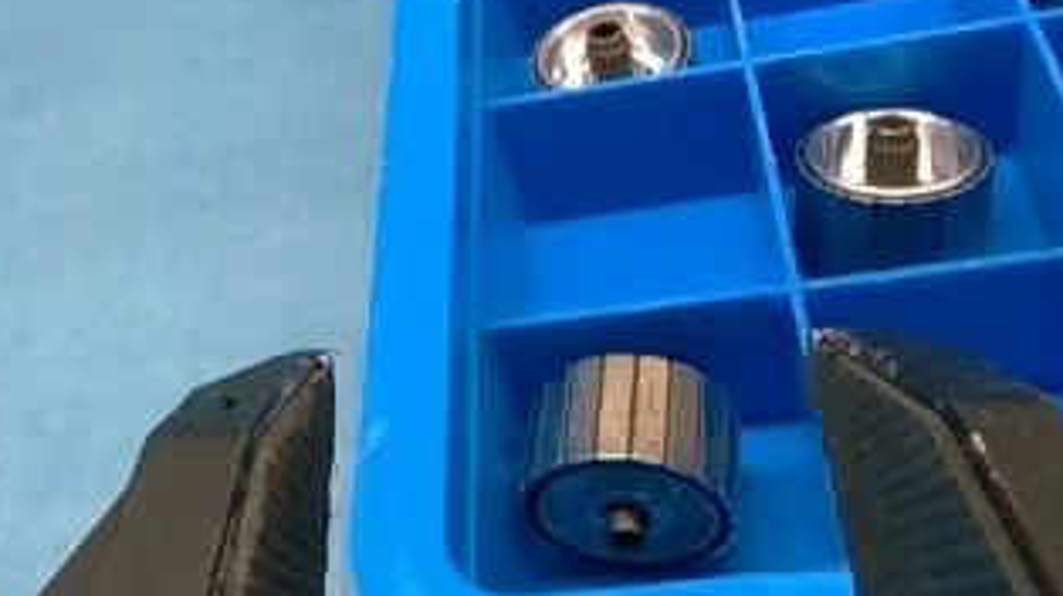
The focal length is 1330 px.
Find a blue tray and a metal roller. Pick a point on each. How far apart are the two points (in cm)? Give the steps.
Blue tray: pixel (560, 225), depth ≈ 28.0 cm
Metal roller: pixel (634, 431), depth ≈ 19.8 cm
Gap across the image ≈ 2.9 cm
Depth gap = 28.0 - 19.8 = 8.2 cm
Straight-line distance = sqrt(gap across the image^2 + depth gap^2) = sqrt(2.9^2 + 8.2^2) = 8.7 cm
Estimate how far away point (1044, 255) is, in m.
0.204
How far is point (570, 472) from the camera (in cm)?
19.8
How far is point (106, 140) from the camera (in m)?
0.340
